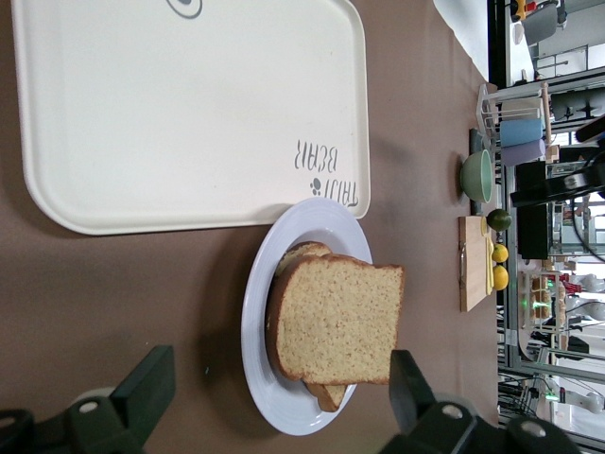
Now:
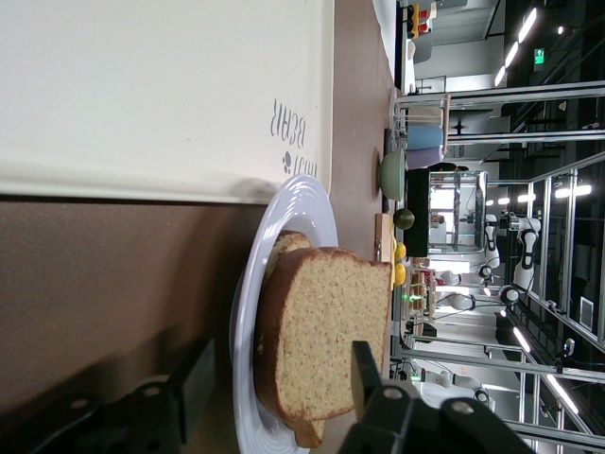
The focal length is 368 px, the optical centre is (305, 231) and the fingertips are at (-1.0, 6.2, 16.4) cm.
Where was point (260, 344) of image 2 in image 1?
[268, 323]
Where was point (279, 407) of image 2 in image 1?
[281, 368]
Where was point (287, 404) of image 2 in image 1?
[289, 367]
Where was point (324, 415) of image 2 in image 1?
[326, 382]
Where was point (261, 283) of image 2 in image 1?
[270, 281]
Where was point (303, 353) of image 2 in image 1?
[303, 332]
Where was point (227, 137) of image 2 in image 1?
[249, 179]
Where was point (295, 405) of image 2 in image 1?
[296, 368]
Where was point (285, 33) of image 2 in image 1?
[307, 85]
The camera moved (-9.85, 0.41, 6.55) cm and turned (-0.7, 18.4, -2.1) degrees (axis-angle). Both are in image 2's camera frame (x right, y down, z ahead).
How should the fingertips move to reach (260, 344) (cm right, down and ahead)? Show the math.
Match in image 1: (268, 323)
Lens distortion: small
Corrected for the turn = (268, 323) rotated by (0.7, -18.4, 2.1) degrees = (137, 323)
Shift in x = 137 − 260 = -123 px
Pixels from centre = 137 − 305 = -168 px
Depth = (focal length × move right − pixels from centre × move ahead) ÷ shift = (368 × (-9.85) − (-168) × 6.55) ÷ (-123) = (-3624.8 − (-1100.4)) ÷ (-123) = -2524.4 ÷ (-123) = 20.5 cm
Right of the camera = (x − centre x) × depth ÷ focal length = (260 − 305) × 20.5 ÷ 368 = -2.5 cm
Down from the camera = (y − centre y) × depth ÷ focal length = (344 − 231) × 20.5 ÷ 368 = 6.3 cm
From the fingertips = (right, down, depth) − fingertips = (-2.5, 6.3, 20.5) − (-1.0, 6.2, 16.4) = (-1.5, 0.1, 4.1) cm
Is that point where the fingertips would close? no
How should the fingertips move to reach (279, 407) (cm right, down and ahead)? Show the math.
Match in image 1: (281, 368)
Lens distortion: small
Corrected for the turn = (281, 368) rotated by (0.7, -18.4, 2.1) degrees = (150, 370)
Shift in x = 150 − 279 = -129 px
Pixels from centre = 150 − 305 = -155 px
Depth = (focal length × move right − pixels from centre × move ahead) ÷ shift = (368 × (-9.85) − (-155) × 6.55) ÷ (-129) = (-3624.8 − (-1015.25)) ÷ (-129) = -2609.55 ÷ (-129) = 20.2 cm
Right of the camera = (x − centre x) × depth ÷ focal length = (279 − 305) × 20.2 ÷ 368 = -1.4 cm
Down from the camera = (y − centre y) × depth ÷ focal length = (407 − 231) × 20.2 ÷ 368 = 9.7 cm
From the fingertips = (right, down, depth) − fingertips = (-1.4, 9.7, 20.2) − (-1.0, 6.2, 16.4) = (-0.4, 3.5, 3.8) cm
Is that point where the fingertips would close? no
